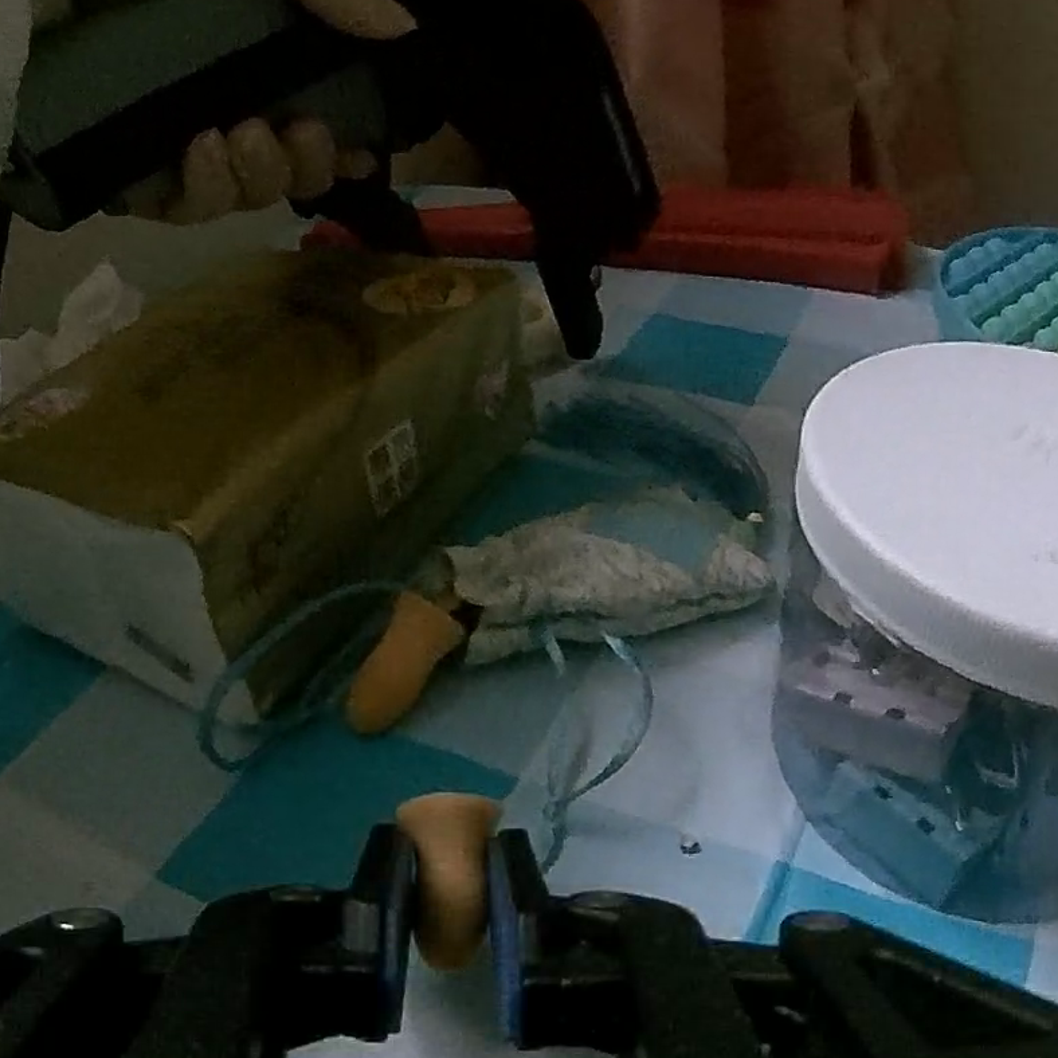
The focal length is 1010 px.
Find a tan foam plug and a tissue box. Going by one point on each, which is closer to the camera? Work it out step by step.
Tan foam plug: at (449, 884), depth ≈ 12.4 cm
Tissue box: at (271, 467), depth ≈ 20.0 cm
Comparison: 12.4 < 20.0
Closer to the camera: tan foam plug
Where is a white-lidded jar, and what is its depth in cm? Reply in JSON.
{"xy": [1037, 575], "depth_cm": 13.4}
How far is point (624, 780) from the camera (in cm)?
20.3
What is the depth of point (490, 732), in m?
0.218
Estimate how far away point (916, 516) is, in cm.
14.8
